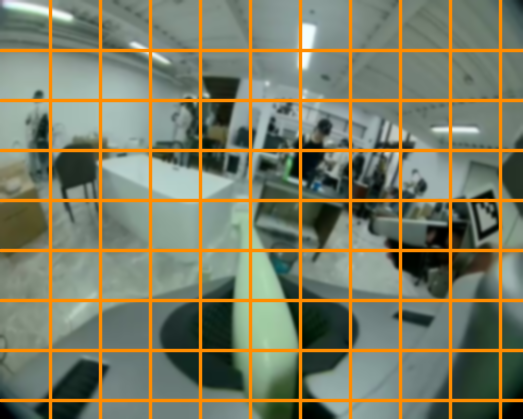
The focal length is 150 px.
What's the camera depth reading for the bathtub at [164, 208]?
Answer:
Approx. 3.1 ft
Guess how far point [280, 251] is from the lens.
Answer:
Approx. 4.2 ft
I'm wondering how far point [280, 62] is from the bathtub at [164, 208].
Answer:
Approx. 11.9 ft
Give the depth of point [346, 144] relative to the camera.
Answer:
Approx. 9.2 ft
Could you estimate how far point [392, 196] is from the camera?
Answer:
Approx. 13.1 ft
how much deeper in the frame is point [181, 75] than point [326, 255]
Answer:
Approx. 4.2 ft
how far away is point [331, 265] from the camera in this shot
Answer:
Approx. 5.1 ft
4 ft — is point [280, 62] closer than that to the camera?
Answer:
No
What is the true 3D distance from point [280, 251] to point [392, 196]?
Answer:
Approx. 16.6 ft
